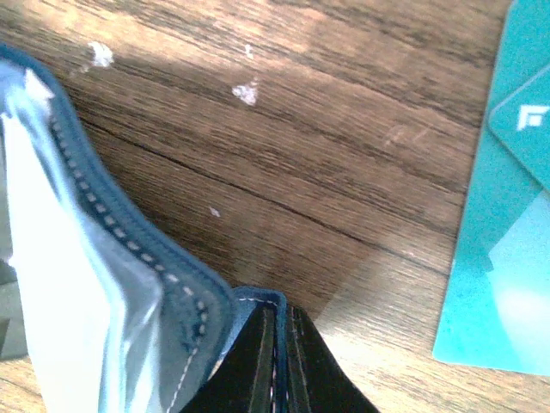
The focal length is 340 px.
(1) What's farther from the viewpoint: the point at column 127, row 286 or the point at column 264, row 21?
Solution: Of the pair the point at column 127, row 286 and the point at column 264, row 21, the one farther out is the point at column 127, row 286.
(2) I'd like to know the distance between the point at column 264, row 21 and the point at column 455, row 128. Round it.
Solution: distance from the point at column 264, row 21 to the point at column 455, row 128 is roughly 4 cm
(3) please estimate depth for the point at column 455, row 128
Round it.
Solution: The photo places the point at column 455, row 128 at a depth of 6 cm.
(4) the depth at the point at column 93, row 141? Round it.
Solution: The point at column 93, row 141 is at a depth of 8 cm.
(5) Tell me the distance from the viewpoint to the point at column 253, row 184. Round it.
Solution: The estimated depth of the point at column 253, row 184 from the camera is 8 cm.
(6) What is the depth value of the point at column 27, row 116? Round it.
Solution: The point at column 27, row 116 has a depth from the camera of 7 cm.
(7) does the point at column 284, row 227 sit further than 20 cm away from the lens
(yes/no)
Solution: no
